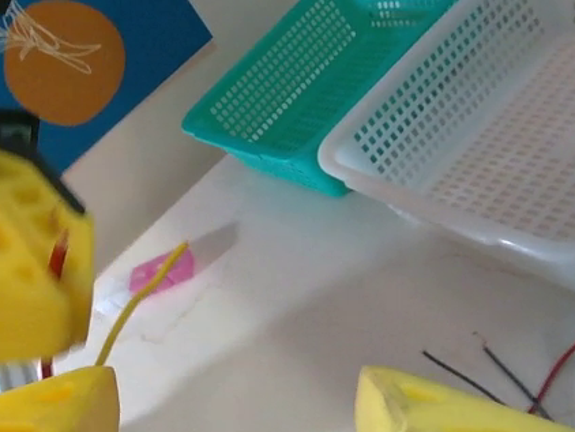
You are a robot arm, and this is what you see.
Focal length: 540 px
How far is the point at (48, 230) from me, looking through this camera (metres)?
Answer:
0.136
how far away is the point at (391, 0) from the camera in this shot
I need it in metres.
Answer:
0.747
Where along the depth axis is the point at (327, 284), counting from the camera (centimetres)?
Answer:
53.1
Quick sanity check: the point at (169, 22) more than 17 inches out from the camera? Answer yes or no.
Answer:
Yes
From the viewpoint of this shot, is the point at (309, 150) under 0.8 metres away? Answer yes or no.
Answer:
Yes
